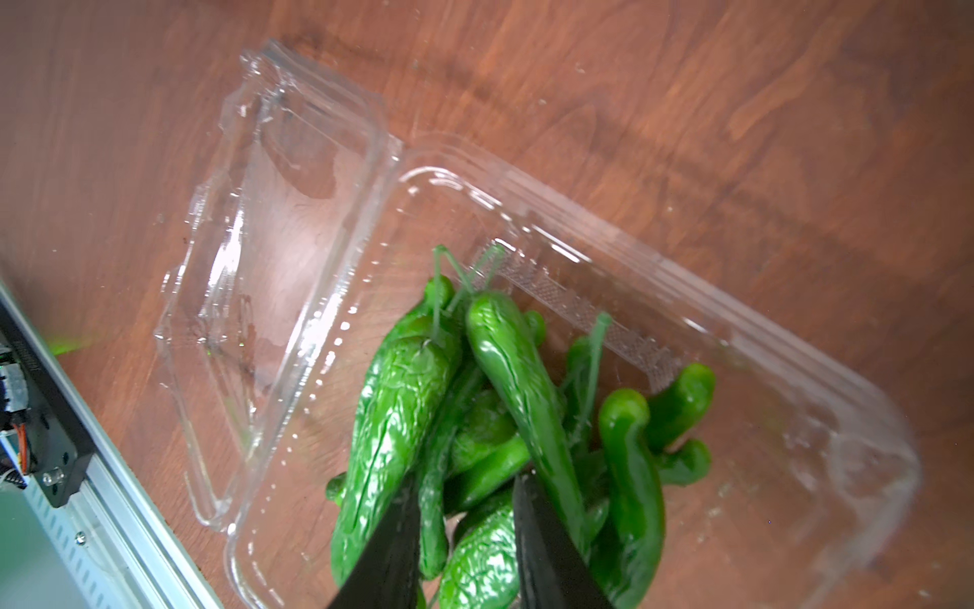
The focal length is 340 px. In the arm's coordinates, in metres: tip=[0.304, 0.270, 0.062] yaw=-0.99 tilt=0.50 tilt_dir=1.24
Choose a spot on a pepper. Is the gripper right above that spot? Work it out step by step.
Pepper: at (502, 349)
Spot straight below the gripper: (492, 466)
Gap right in the picture ≈ 0.004 m
Gap up in the picture ≈ 0.037 m
Picture right, in the arm's axes = (cos(yaw), sin(yaw)) = (cos(-0.99), sin(-0.99)) = (0.549, -0.836)
Picture up, in the arm's axes = (-sin(yaw), cos(yaw)) = (0.836, 0.549)
Move = gap right × picture right + gap up × picture up = 0.004 × (0.549, -0.836) + 0.037 × (0.836, 0.549) = (0.033, 0.017) m
Goal = tip + move = (0.304, 0.270) + (0.033, 0.017) = (0.337, 0.287) m
Distance to move = √(0.033² + 0.017²) = 0.037 m
Lined up (within 0.02 m)? 0.037 ≥ 0.02, so no
